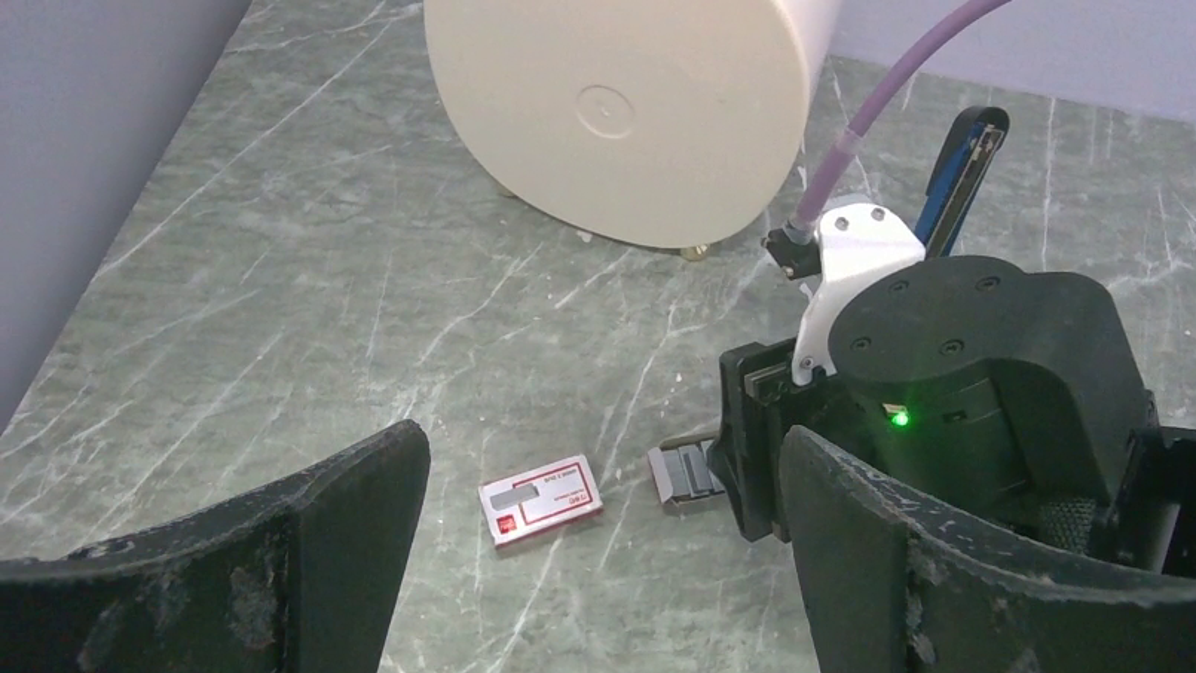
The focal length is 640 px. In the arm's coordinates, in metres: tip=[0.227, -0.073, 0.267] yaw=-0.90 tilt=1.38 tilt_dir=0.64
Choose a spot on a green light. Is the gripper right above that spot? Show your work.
Green light: at (901, 418)
Where the gripper would land: (549, 597)
Offset right in the image ≈ 0.085 m
Offset up in the image ≈ 0.015 m
Image right, in the arm's axes = (cos(yaw), sin(yaw)) = (cos(-0.90), sin(-0.90)) = (0.622, -0.783)
Image up, in the arm's axes = (-sin(yaw), cos(yaw)) = (0.783, 0.622)
Move = offset right · image right + offset up · image up = 0.085 · (0.622, -0.783) + 0.015 · (0.783, 0.622) = (0.065, -0.057) m
New position = tip + move = (0.227, -0.073) + (0.065, -0.057) = (0.292, -0.130) m
Distance to move = √(0.065² + (-0.057)²) = 0.086 m
Lined up (within 0.02 m)? 0.086 ≥ 0.02, so no
